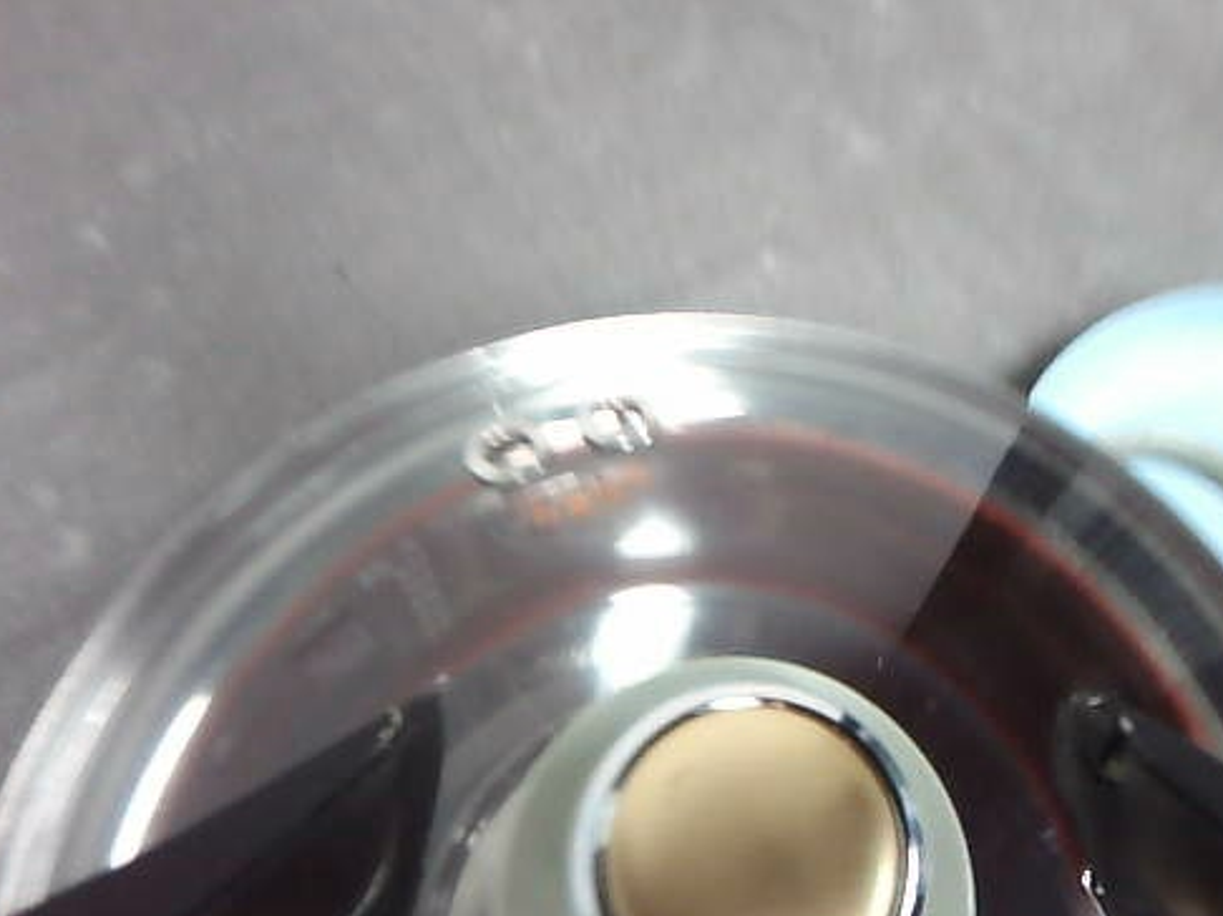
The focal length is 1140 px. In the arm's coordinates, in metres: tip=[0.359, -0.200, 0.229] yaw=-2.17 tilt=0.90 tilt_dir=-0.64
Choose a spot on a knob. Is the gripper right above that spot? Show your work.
Knob: at (753, 861)
Going straight down, the gripper lands at: (744, 792)
Gap right in the image ~ 0.001 m
Gap up in the image ~ -0.009 m
Image right, in the arm's axes = (cos(yaw), sin(yaw)) = (cos(-2.17), sin(-2.17)) = (-0.564, -0.826)
Image up, in the arm's axes = (-sin(yaw), cos(yaw)) = (0.826, -0.564)
Move = gap right * image right + gap up * image up = 0.001 * (-0.564, -0.826) + (-0.009) * (0.826, -0.564) = (-0.008, 0.004) m
Target = tip + move = (0.359, -0.200) + (-0.008, 0.004) = (0.351, -0.196) m
Length of the move = sqrt((-0.008)**2 + 0.004**2) = 0.009 m
Lined up (within 0.02 m)? 0.009 < 0.02, so yes
